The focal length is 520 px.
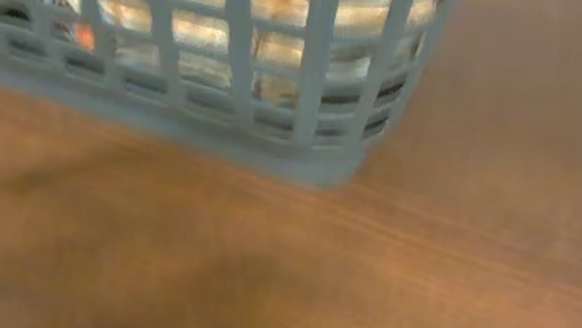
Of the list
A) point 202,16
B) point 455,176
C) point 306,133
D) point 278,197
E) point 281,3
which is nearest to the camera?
point 281,3

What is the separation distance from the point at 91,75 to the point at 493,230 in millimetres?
237

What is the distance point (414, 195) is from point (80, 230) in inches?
7.34

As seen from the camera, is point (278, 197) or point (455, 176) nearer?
point (278, 197)

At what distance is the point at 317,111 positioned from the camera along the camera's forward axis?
237 mm

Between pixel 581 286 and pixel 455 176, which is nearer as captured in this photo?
pixel 581 286

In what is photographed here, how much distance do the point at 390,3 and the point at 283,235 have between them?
0.133 metres

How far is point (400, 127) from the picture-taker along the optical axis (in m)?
0.340

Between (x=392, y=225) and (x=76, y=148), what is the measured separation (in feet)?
0.621

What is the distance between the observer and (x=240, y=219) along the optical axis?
0.278 metres

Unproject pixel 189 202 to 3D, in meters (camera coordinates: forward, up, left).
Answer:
(0.283, -0.021, 0.056)

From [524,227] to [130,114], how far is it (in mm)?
235

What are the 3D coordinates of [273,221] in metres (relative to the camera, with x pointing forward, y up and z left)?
(0.279, -0.031, 0.010)

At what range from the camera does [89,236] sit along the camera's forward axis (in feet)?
0.859

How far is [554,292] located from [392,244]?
3.33 inches

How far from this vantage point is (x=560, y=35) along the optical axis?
17.07 inches

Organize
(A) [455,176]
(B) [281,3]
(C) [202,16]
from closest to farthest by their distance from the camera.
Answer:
(B) [281,3]
(C) [202,16]
(A) [455,176]

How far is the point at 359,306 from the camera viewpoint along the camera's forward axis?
0.814 feet

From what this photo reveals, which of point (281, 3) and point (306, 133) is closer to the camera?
point (281, 3)

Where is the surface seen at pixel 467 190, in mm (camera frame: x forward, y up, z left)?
(306, -16, -104)

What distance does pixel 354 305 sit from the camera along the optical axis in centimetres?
24.9

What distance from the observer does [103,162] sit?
29.8 centimetres

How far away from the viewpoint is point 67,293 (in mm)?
239
